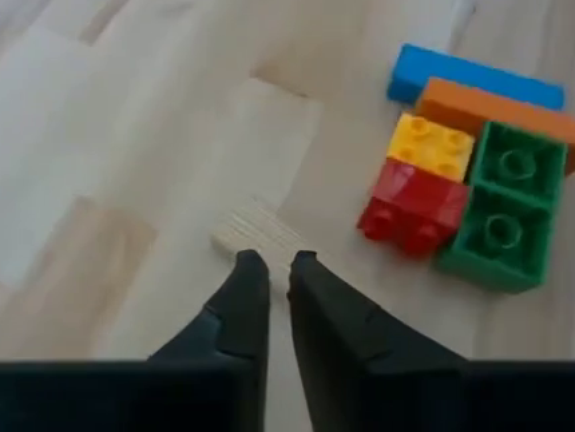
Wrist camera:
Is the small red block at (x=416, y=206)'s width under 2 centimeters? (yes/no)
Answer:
No.
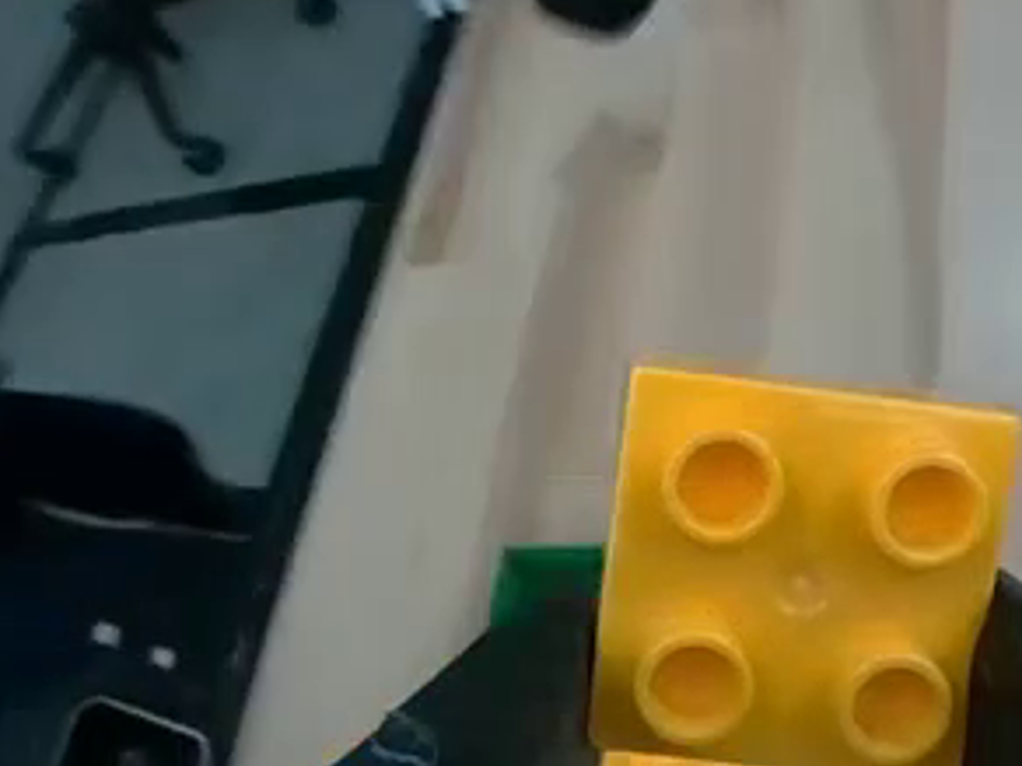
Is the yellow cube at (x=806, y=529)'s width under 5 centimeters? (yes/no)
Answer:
Yes.
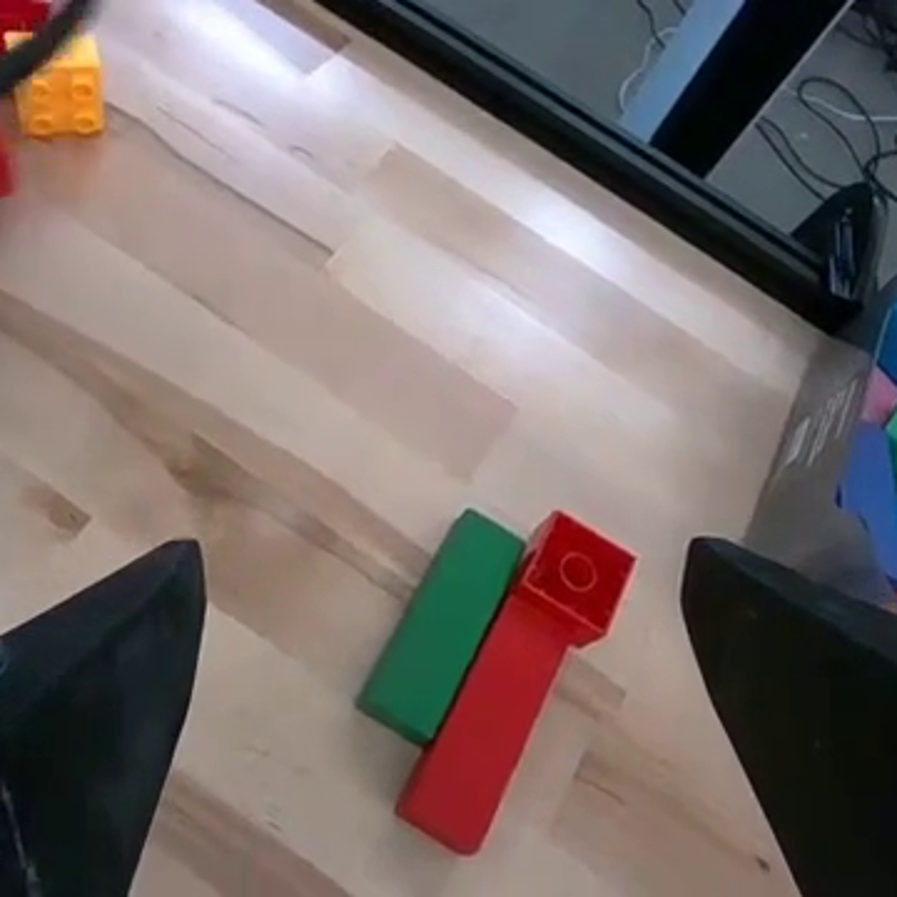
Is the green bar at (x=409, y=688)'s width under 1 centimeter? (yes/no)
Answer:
No.
